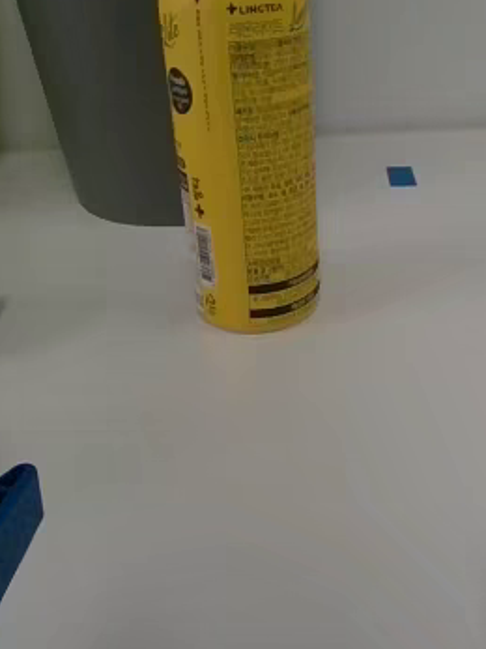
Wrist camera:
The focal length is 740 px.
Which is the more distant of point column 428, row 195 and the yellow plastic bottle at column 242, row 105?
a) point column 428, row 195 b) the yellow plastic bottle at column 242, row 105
a
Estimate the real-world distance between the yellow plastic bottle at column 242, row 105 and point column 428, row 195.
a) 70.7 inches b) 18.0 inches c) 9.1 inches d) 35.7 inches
c
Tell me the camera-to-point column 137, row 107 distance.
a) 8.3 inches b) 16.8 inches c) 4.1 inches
b
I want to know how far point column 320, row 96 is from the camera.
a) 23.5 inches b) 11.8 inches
a
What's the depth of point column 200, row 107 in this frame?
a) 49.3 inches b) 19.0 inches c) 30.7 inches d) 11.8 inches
d
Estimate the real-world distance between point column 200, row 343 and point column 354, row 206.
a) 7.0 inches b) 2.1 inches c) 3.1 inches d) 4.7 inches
a
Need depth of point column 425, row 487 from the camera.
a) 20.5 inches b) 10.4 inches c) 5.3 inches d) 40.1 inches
b
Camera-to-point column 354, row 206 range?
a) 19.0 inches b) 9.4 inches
a
